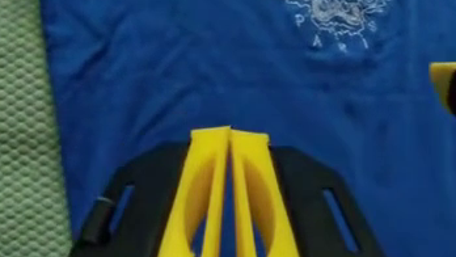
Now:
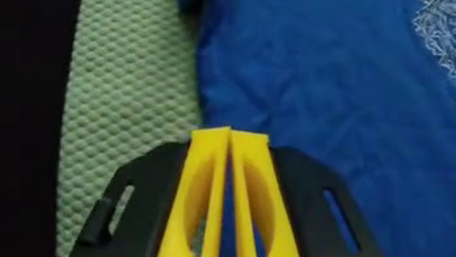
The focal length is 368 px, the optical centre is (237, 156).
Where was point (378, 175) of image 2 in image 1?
[206, 92]
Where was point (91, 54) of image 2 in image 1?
out of view
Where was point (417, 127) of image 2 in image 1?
[247, 49]
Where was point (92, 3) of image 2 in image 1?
out of view
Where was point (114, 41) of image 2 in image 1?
out of view
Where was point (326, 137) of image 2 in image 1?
[157, 60]
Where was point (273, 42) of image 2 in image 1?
out of view
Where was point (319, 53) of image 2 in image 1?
out of view
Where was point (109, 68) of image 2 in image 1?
out of view
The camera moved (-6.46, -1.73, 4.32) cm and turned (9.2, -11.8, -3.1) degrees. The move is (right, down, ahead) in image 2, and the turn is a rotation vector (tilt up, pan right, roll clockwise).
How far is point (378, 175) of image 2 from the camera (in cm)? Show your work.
In image 1: (206, 92)
Lens distortion: too large to triangulate
Estimated depth ~ 25.8 cm
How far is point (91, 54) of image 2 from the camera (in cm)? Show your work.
In image 1: out of view, so can't triangulate
Estimated depth ~ 25.8 cm
